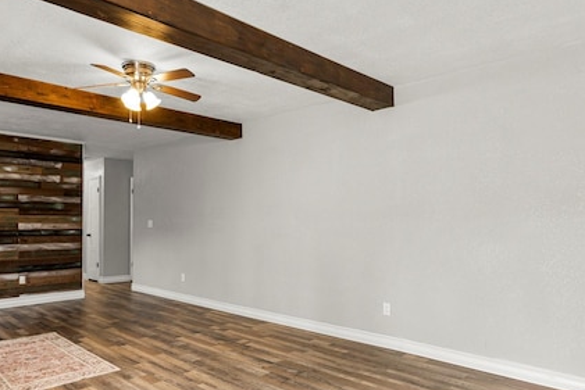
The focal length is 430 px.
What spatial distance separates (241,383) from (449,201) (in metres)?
2.42

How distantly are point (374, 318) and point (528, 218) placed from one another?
170 cm

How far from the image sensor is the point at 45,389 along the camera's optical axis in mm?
3005

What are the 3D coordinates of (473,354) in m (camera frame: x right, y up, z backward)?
(1.54, -1.39, -3.88)

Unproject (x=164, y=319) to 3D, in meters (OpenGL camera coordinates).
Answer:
(-1.64, -1.60, -5.28)

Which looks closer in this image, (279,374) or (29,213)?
(279,374)

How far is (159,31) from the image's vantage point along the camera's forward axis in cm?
245

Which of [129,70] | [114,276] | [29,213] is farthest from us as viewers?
[114,276]

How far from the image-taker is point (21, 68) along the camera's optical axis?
11.3ft

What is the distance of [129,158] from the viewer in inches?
334

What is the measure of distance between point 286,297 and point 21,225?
402 centimetres

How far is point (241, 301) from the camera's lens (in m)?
5.75

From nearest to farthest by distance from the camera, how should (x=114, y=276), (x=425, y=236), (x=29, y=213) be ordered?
(x=425, y=236) → (x=29, y=213) → (x=114, y=276)

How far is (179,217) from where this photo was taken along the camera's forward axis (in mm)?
6727

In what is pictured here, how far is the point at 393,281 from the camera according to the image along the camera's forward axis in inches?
172

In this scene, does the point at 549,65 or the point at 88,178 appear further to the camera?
the point at 88,178

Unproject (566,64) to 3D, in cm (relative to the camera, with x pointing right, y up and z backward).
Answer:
(204, 98, -357)

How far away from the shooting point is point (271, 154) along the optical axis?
18.2 feet

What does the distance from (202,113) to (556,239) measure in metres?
3.79

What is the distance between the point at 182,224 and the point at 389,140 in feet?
11.9

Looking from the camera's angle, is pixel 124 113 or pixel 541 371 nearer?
pixel 541 371

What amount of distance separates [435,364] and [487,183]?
1.64 m

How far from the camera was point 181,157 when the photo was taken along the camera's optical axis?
6.78 meters
